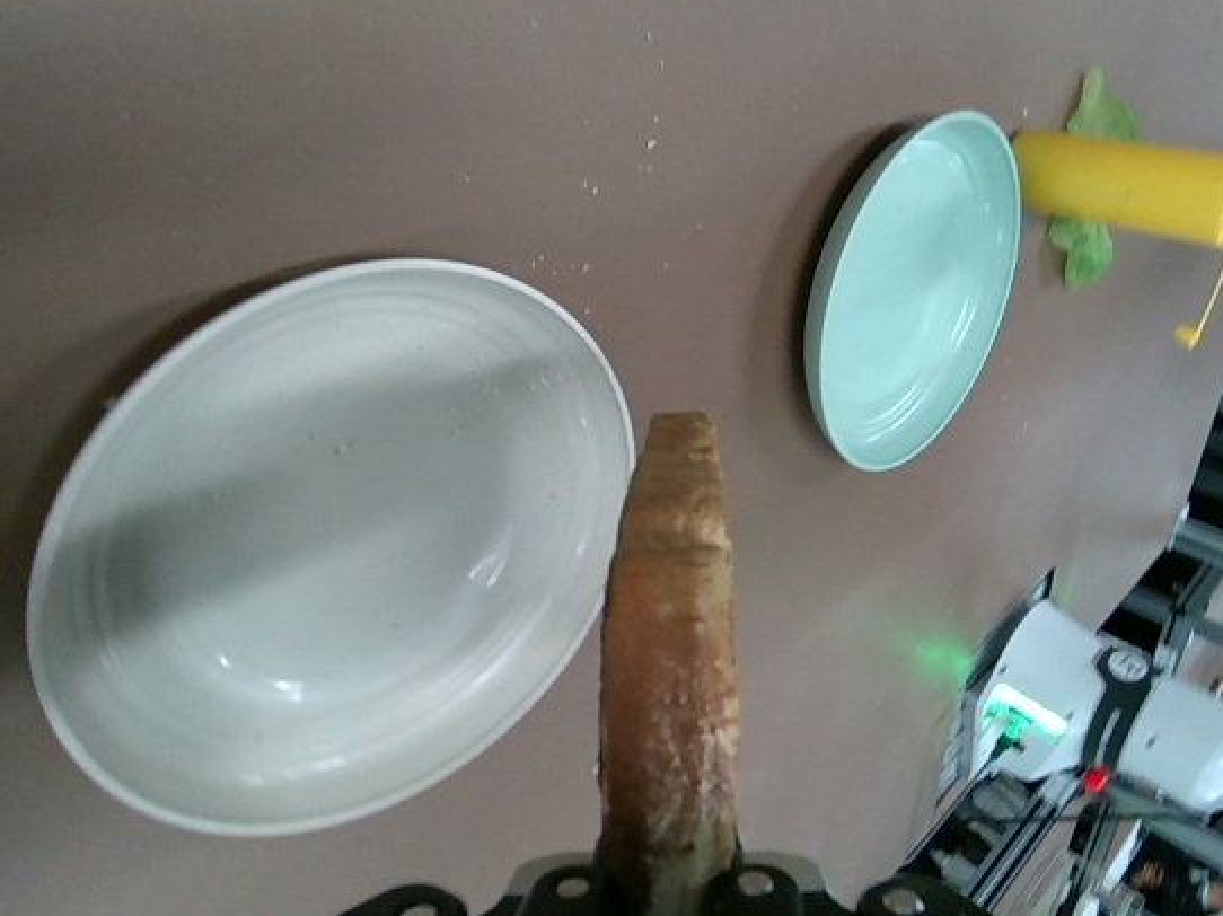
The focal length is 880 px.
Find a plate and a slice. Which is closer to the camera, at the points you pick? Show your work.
Plate: at (249, 612), depth ≈ 26.5 cm
Slice: at (669, 659), depth ≈ 11.6 cm
Comparison: 11.6 < 26.5
Answer: slice
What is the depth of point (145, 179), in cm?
21.9
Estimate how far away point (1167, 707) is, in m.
0.840
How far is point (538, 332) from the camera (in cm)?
30.7
